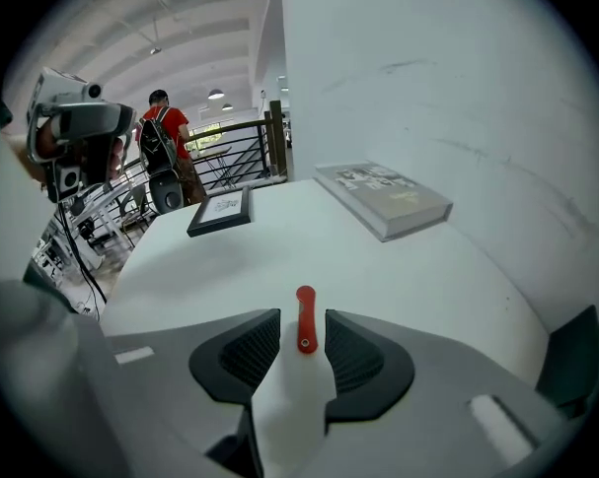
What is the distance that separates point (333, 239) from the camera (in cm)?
20.1

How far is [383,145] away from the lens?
0.31 m

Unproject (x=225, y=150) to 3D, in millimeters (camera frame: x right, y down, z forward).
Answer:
(-938, -1119, 1609)

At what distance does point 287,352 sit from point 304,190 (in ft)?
0.97

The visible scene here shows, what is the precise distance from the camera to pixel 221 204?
28.3cm

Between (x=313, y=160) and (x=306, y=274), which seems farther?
(x=313, y=160)

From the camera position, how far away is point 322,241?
0.20 meters

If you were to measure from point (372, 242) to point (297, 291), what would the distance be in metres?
0.12

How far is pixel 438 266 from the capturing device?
0.15 metres

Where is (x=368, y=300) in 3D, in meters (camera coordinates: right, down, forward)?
(0.068, 0.061, 0.133)

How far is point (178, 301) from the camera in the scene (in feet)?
0.46

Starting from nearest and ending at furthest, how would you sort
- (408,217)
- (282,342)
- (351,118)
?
(282,342) → (408,217) → (351,118)

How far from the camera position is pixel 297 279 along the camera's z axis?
0.16 meters

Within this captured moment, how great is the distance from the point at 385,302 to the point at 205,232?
27.3 cm

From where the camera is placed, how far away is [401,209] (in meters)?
0.18

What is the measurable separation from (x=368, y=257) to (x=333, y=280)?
5.6cm

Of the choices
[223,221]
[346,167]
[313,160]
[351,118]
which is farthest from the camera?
[313,160]

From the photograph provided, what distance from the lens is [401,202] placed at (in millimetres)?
195

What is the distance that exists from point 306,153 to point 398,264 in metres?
0.89

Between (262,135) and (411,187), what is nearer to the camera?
(411,187)

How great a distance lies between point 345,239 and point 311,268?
67 millimetres

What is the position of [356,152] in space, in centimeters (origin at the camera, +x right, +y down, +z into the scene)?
(18.1, -27.6, 41.5)

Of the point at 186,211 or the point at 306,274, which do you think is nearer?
the point at 306,274
